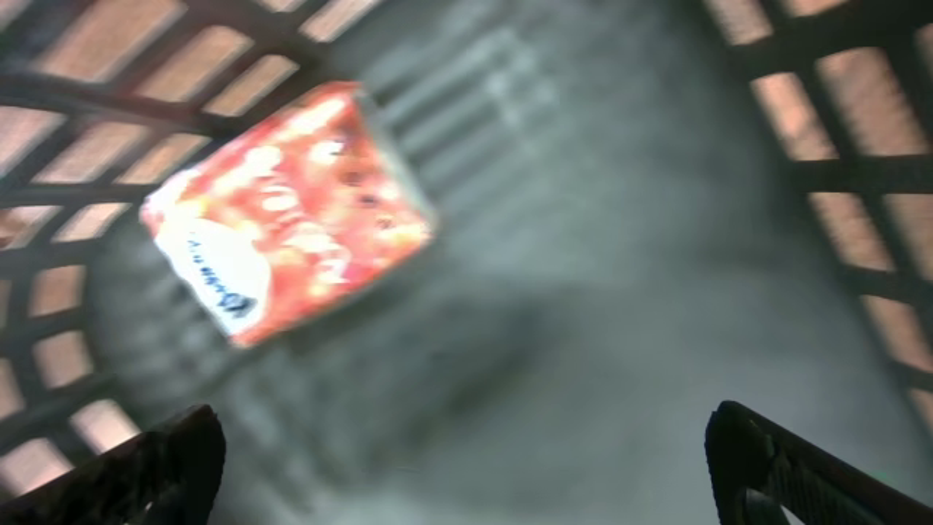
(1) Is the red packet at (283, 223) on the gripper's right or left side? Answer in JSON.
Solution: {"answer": "left"}
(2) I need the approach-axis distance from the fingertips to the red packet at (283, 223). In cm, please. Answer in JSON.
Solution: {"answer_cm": 5.5}
